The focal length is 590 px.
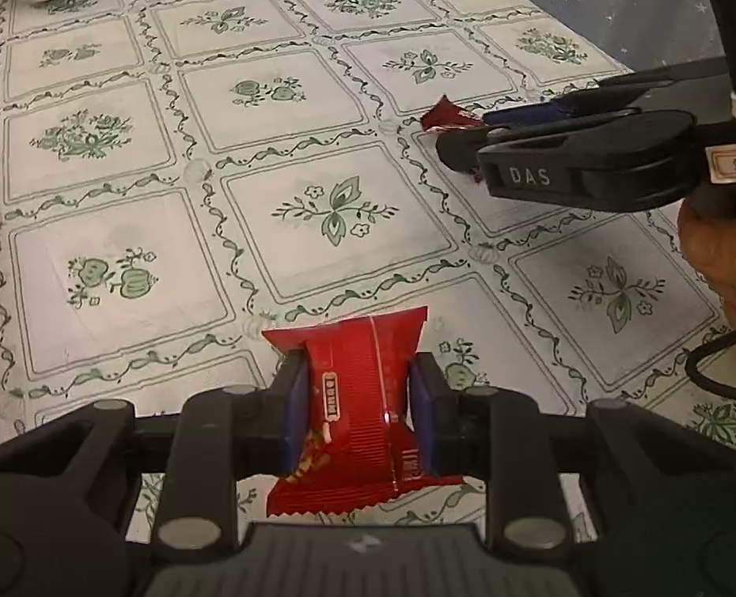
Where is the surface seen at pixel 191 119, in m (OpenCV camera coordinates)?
(-0.088, -0.087, 0.274)

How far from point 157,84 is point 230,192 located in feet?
0.304

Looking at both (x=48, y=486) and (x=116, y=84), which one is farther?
(x=116, y=84)

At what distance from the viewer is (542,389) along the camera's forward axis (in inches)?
8.50

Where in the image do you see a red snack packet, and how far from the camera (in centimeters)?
(368, 409), 13.7 centimeters

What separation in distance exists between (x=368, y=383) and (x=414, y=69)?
24.0cm

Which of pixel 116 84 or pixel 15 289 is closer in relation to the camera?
pixel 15 289

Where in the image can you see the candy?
(447, 113)

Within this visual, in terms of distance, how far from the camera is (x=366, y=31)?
34.7 centimetres

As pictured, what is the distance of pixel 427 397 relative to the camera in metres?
0.114

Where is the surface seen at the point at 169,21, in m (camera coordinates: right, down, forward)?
(-0.126, -0.172, 0.328)

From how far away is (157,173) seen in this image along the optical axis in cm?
25.2

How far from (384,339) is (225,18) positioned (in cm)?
28.1

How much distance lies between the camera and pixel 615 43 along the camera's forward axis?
0.845 metres

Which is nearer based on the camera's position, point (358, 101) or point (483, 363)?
point (483, 363)

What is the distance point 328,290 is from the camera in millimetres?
230

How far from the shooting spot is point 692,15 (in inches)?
34.68

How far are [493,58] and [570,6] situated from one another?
534mm

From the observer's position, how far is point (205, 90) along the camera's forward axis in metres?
0.290
